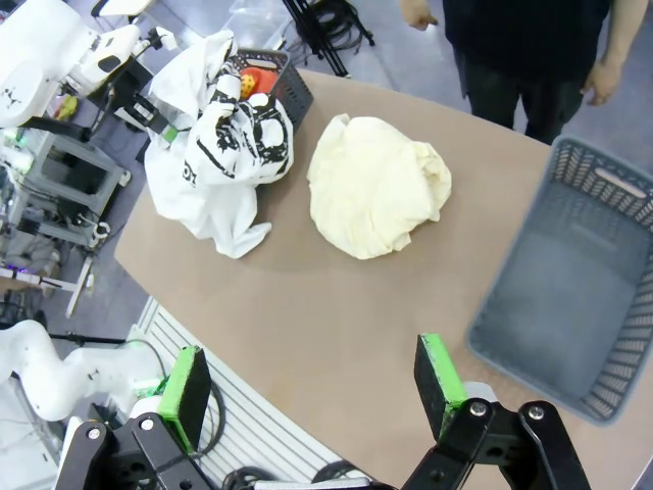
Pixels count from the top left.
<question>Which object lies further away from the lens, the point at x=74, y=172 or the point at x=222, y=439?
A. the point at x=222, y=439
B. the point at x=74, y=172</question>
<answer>B.</answer>
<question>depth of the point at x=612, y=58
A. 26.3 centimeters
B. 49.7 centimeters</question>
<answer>B.</answer>
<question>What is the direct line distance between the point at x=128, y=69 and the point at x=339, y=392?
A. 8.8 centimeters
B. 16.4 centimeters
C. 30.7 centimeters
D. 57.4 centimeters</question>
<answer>D.</answer>
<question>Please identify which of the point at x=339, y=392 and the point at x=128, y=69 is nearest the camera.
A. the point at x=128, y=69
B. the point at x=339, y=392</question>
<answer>A.</answer>
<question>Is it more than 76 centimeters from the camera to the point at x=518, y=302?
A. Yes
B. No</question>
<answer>B.</answer>
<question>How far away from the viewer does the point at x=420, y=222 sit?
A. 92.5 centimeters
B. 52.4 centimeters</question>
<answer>B.</answer>
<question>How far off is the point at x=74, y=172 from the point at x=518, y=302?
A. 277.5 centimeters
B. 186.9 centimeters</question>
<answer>A.</answer>
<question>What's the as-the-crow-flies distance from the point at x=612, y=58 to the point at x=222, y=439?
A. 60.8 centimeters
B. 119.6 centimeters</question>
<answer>B.</answer>
